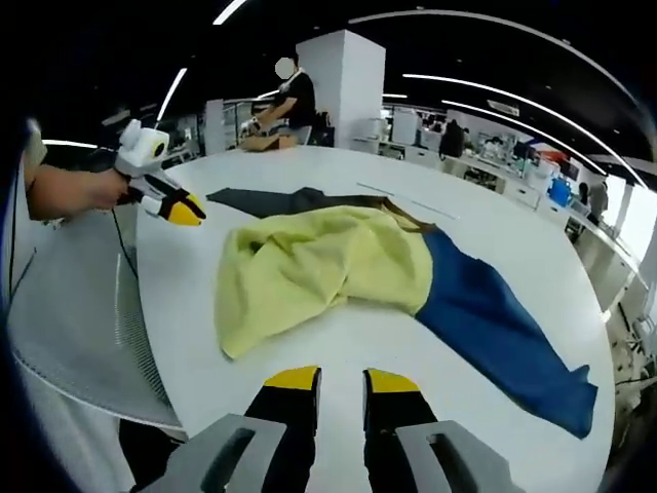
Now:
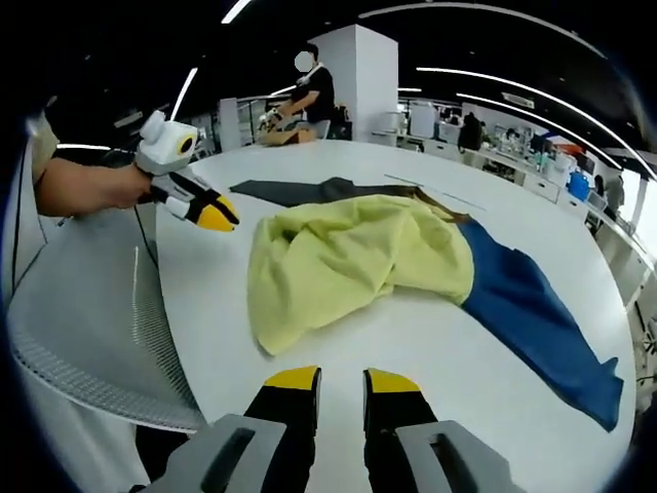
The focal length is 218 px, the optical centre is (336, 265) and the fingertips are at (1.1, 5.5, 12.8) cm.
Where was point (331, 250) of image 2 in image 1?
[292, 262]
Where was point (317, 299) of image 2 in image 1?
[272, 308]
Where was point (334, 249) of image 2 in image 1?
[294, 260]
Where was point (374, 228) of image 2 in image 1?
[333, 240]
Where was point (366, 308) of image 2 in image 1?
[320, 317]
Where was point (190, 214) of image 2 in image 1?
[162, 211]
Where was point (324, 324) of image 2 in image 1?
[278, 331]
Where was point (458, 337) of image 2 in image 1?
[409, 346]
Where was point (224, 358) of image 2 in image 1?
[193, 360]
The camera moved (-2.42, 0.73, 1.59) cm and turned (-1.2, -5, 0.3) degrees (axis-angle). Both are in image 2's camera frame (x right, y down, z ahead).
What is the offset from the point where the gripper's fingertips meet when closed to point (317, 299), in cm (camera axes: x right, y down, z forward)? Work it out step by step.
Same point in image 1: (272, 308)
Lens distortion: too large to triangulate
Estimated depth ≈ 17.0 cm
Right of the camera = (x − centre x) × depth ÷ focal length = (317 − 336) × 17.0 ÷ 218 = -1.5 cm
Down from the camera = (y − centre y) × depth ÷ focal length = (299 − 265) × 17.0 ÷ 218 = 2.7 cm
Offset = (right, down, depth) − fingertips = (-1.5, 2.7, 17.0) − (1.1, 5.5, 12.8) = (-2.6, -2.8, 4.2) cm
Between the fingers? no
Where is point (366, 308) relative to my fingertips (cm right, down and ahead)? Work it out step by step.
Same point in image 1: (320, 317)
Lens distortion: small
With the camera's turn undone = (320, 317) rotated by (1.2, 5, -0.3) degrees = (339, 312)
Parallax in x = 339 − 366 = -27 px
Pixels from centre = 339 − 336 = 3 px
Depth = (focal length × move right − pixels from centre × move ahead) ÷ parallax = (218 × (-2.42) − 3 × 1.59) ÷ (-27) = (-527.56 − 4.77) ÷ (-27) = -532.33 ÷ (-27) = 19.7 cm
Right of the camera = (x − centre x) × depth ÷ focal length = (366 − 336) × 19.7 ÷ 218 = 2.7 cm
Down from the camera = (y − centre y) × depth ÷ focal length = (308 − 265) × 19.7 ÷ 218 = 3.9 cm
Offset = (right, down, depth) − fingertips = (2.7, 3.9, 19.7) − (1.1, 5.5, 12.8) = (1.6, -1.6, 6.9) cm
Between the fingers? no
